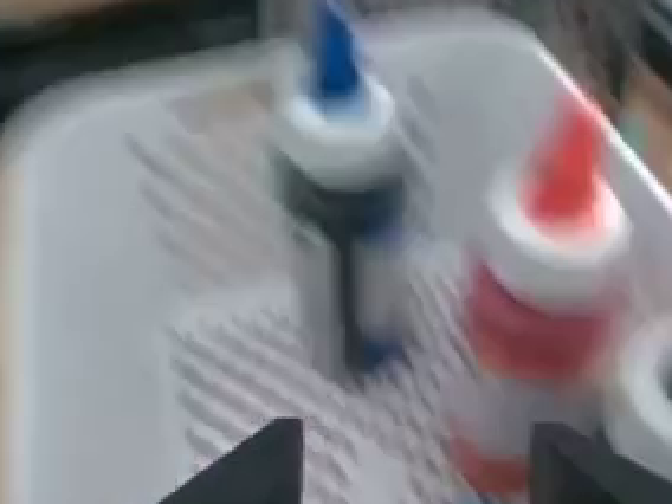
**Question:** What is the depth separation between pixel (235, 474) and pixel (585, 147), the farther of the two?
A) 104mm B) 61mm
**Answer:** B

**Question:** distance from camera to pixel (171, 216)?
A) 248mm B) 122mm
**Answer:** A

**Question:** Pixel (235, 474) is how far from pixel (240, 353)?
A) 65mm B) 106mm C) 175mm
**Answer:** C

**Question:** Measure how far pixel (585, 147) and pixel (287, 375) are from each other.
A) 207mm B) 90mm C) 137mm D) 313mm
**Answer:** C

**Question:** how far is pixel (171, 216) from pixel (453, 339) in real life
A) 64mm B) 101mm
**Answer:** B

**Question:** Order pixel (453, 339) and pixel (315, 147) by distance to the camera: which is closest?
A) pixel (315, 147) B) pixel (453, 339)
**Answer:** A

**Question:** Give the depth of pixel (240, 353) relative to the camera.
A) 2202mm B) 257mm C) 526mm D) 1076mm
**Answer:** B

